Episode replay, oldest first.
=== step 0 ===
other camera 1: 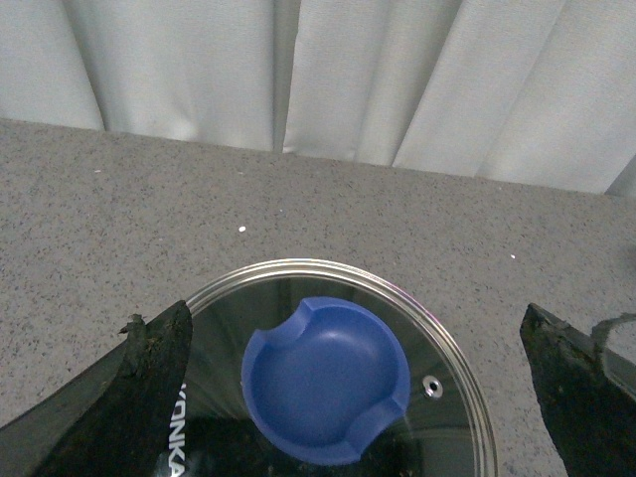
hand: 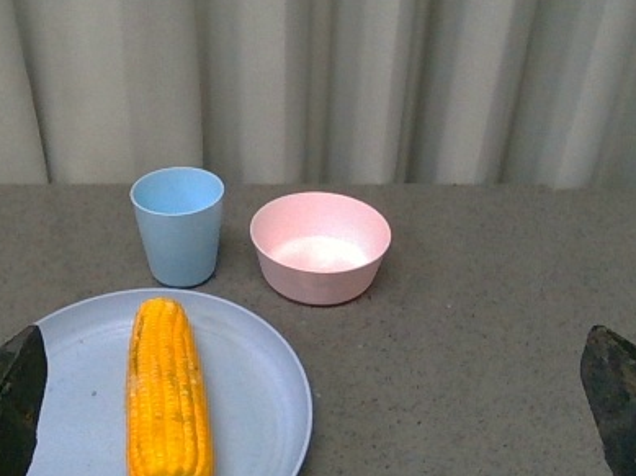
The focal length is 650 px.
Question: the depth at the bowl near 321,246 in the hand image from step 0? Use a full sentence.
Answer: Looking through the camera, the bowl near 321,246 in the hand image from step 0 is about 24.0 in away.

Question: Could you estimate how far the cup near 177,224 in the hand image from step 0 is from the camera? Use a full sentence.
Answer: The camera is separated from the cup near 177,224 in the hand image from step 0 by 20.1 in.

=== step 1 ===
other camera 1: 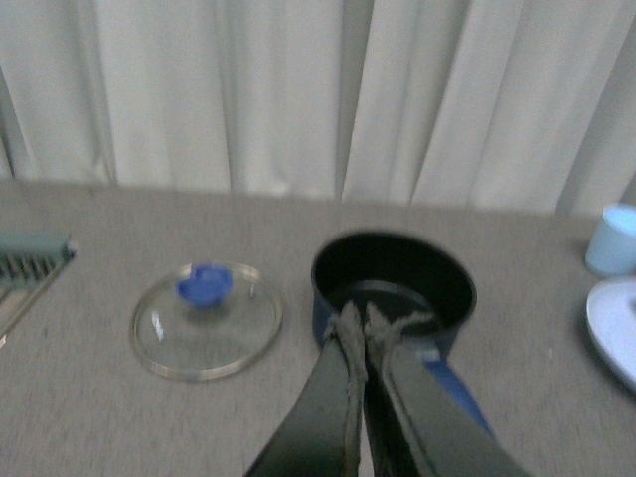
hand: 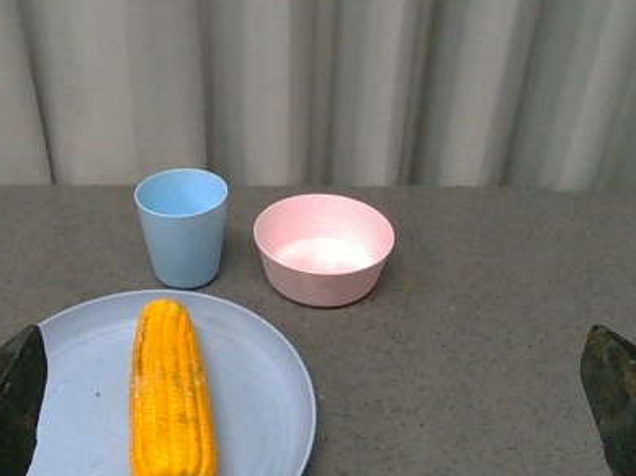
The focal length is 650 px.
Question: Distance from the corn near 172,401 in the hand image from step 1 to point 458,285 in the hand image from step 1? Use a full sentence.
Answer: The actual distance between point 458,285 in the hand image from step 1 and the corn near 172,401 in the hand image from step 1 is close to 11.4 in.

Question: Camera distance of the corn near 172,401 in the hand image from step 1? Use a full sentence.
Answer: The corn near 172,401 in the hand image from step 1 sits 15.3 in from the camera.

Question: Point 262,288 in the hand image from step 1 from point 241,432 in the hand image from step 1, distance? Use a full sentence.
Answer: The distance of point 262,288 in the hand image from step 1 from point 241,432 in the hand image from step 1 is about 6.3 in.

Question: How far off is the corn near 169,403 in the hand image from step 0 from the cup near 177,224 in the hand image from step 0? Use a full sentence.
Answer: In the real scene, the cup near 177,224 in the hand image from step 0 and the corn near 169,403 in the hand image from step 0 are separated by 6.5 in, point to point.

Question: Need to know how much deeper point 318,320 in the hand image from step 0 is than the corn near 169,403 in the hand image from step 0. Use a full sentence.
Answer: The depth of point 318,320 in the hand image from step 0 minus the depth of the corn near 169,403 in the hand image from step 0 comes out to 5.8 in.

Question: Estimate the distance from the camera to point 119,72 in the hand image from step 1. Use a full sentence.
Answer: Measured from the camera, point 119,72 in the hand image from step 1 is 24.7 in away.

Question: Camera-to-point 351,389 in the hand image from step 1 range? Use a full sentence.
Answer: The camera is separated from point 351,389 in the hand image from step 1 by 18.7 in.

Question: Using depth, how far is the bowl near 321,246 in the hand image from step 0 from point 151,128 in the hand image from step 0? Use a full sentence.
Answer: The distance from the bowl near 321,246 in the hand image from step 0 to point 151,128 in the hand image from step 0 is 8.7 in.

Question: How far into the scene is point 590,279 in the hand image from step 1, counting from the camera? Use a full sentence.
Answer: The camera's distance to point 590,279 in the hand image from step 1 comes out to 23.7 in.

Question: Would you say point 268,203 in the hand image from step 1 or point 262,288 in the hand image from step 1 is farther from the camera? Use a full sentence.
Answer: Between point 268,203 in the hand image from step 1 and point 262,288 in the hand image from step 1, the more distant from the lens is point 268,203 in the hand image from step 1.

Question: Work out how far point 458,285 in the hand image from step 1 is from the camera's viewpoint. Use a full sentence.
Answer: The depth of point 458,285 in the hand image from step 1 is 22.9 in.

